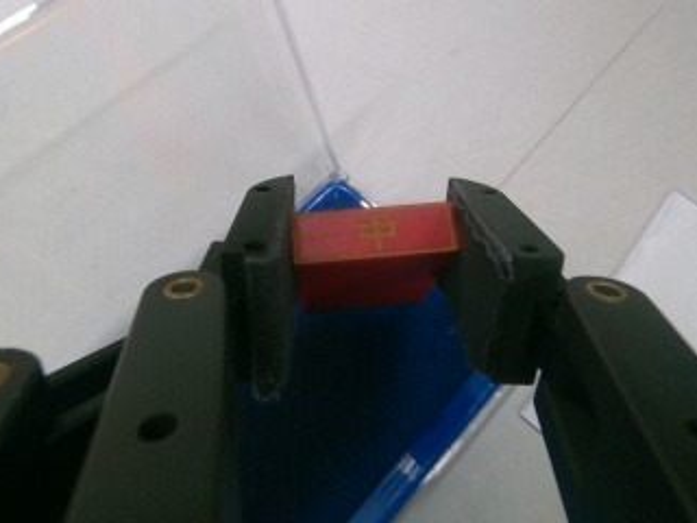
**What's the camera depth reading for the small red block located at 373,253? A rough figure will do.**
10 centimetres

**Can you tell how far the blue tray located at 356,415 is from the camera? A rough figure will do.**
13 centimetres

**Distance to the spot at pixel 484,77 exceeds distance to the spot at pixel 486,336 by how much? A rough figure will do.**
11 centimetres

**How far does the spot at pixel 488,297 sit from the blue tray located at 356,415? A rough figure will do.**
6 centimetres

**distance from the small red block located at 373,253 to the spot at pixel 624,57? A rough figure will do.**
18 centimetres

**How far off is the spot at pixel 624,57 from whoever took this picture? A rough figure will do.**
21 centimetres

